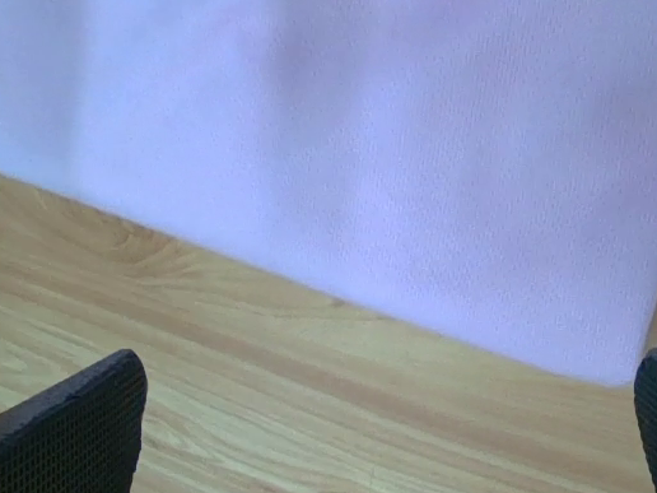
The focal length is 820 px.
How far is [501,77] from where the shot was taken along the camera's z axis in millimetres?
202

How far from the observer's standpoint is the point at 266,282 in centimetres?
27.6

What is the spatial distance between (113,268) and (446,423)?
0.443ft

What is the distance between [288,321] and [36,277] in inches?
4.62

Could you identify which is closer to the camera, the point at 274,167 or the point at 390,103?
the point at 390,103

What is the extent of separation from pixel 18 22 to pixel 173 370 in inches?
5.23

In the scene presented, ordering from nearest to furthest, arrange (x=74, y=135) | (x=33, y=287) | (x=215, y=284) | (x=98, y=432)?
1. (x=98, y=432)
2. (x=74, y=135)
3. (x=215, y=284)
4. (x=33, y=287)

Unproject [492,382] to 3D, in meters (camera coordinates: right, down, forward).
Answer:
(0.050, 0.042, 0.246)

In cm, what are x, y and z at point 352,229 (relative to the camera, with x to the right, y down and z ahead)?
(0.7, -0.5, 22.8)

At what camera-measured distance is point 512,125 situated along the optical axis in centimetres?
20.3

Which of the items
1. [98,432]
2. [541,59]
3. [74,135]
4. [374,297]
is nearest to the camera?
[98,432]

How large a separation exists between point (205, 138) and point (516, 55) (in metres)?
0.093

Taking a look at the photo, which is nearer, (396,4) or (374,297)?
(396,4)

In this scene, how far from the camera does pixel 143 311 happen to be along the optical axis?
31.1cm

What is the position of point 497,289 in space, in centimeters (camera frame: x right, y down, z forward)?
(4.5, 1.1, 21.3)

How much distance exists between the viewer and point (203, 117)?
0.789 feet

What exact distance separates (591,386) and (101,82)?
17.2 cm

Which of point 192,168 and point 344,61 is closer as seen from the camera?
point 344,61

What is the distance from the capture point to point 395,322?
0.255 meters

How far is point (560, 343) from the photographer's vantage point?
207 millimetres

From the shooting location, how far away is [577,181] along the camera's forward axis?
19.8cm

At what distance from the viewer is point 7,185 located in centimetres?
32.2
